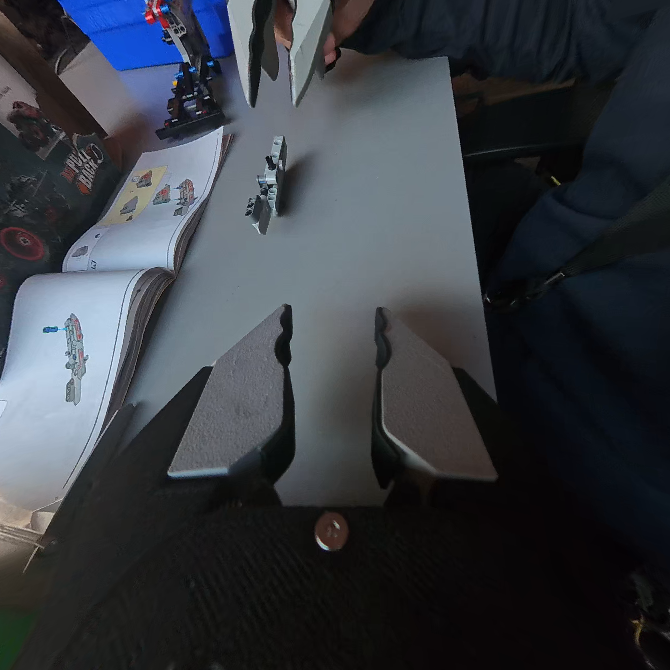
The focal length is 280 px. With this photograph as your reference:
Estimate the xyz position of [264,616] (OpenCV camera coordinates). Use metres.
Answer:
(-0.010, 0.041, 0.041)

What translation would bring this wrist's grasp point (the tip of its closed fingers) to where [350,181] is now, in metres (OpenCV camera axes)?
(0.014, -0.120, 0.094)

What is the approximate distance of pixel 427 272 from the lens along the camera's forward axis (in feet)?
0.62

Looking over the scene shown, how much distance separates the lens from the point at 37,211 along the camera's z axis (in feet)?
0.84

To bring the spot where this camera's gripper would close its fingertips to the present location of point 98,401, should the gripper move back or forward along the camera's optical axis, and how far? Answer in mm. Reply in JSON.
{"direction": "forward", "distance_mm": 39}

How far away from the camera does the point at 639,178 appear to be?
0.545ft

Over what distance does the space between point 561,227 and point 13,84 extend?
1.532ft

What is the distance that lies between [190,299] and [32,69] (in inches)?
13.41

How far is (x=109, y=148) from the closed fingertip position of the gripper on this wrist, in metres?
0.41

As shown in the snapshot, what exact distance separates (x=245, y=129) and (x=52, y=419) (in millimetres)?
335

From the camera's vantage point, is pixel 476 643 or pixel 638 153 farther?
pixel 638 153

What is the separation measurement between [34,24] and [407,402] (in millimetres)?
5285

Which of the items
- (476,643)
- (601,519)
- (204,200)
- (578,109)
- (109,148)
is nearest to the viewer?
(476,643)

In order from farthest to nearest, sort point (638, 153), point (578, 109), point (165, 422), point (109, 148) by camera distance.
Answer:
point (109, 148) → point (578, 109) → point (638, 153) → point (165, 422)

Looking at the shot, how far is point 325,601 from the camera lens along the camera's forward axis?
0.04 m

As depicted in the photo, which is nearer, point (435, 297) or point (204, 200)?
point (435, 297)

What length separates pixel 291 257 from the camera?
223 mm

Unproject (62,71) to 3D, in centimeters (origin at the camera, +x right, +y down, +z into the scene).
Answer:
(-57.2, -55.3, 59.0)

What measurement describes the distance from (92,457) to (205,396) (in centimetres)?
14.9

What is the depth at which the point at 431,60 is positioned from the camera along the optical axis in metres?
0.30

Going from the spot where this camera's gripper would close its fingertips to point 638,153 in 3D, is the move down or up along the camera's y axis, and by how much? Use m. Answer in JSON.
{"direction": "up", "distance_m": 0.092}

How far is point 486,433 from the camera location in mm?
72

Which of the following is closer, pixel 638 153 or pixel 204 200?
pixel 638 153

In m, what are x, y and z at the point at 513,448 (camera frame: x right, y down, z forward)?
(0.043, 0.028, 0.068)

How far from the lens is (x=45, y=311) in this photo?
225 mm

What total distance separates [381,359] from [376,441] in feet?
0.13

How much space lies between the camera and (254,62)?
208mm
